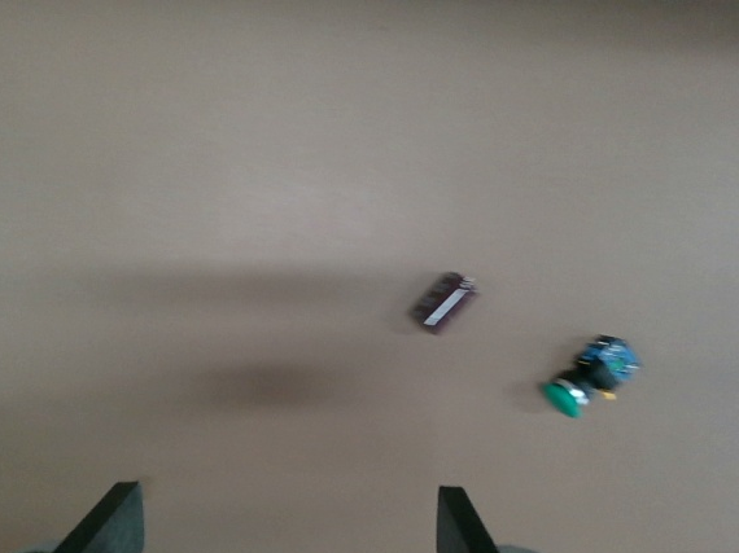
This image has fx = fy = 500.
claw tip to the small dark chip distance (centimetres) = 28.8
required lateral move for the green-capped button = right
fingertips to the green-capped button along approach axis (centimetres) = 27.5
